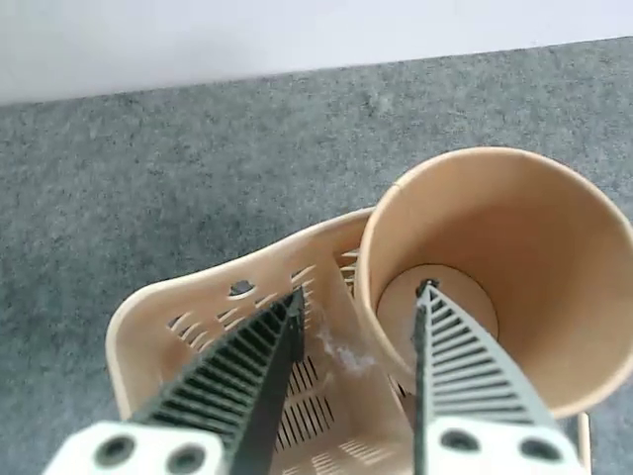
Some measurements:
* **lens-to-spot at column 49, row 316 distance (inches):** 11
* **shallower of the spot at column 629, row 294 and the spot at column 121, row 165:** spot at column 629, row 294
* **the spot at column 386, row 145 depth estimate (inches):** 14
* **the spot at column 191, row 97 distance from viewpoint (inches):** 14
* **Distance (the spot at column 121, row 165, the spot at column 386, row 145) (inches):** 8
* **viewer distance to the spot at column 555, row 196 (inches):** 5
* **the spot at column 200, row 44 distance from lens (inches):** 13
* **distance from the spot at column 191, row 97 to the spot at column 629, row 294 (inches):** 13
